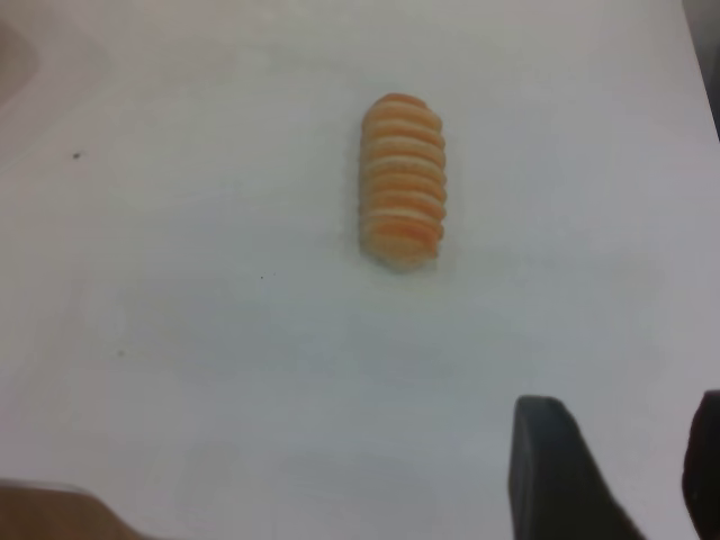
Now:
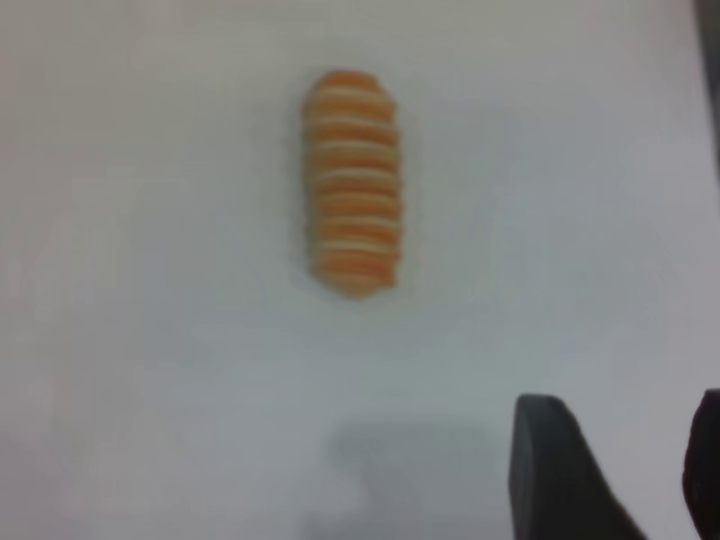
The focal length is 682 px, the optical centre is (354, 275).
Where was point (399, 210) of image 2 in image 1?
[443, 197]
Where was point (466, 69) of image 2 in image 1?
[503, 109]
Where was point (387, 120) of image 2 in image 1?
[433, 128]
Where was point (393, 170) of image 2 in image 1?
[438, 164]
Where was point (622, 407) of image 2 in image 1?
[657, 386]
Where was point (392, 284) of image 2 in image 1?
[434, 252]
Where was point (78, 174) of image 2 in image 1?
[170, 166]
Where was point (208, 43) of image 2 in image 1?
[287, 81]
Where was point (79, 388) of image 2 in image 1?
[149, 328]
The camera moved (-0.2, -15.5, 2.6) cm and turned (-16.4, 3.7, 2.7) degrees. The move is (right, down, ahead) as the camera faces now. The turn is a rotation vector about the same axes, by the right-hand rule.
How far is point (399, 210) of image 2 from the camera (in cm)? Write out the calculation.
In image 1: (443, 197)
Lens distortion: small
With the camera's turn undone = (443, 197) rotated by (16.4, -3.7, -2.7) degrees = (395, -16)
Parallax in y = -16 - 210 = -226 px
Pixels from centre = -16 - 275 = -291 px
Depth = (focal length × move down - pixels from centre × move ahead) / parallax = (682 × (-15.5) - (-291) × 2.6) / (-226) = (-10571 - (-756.6)) / (-226) = -9814.4 / (-226) = 43.4 cm
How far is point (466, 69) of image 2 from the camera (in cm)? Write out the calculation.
In image 1: (503, 109)
Lens distortion: small
With the camera's turn undone = (503, 109) rotated by (16.4, -3.7, -2.7) degrees = (459, -123)
Parallax in y = -123 - 69 = -192 px
Pixels from centre = -123 - 275 = -398 px
Depth = (focal length × move down - pixels from centre × move ahead) / parallax = (682 × (-15.5) - (-398) × 2.6) / (-192) = (-10571 - (-1034.8)) / (-192) = -9536.2 / (-192) = 49.7 cm
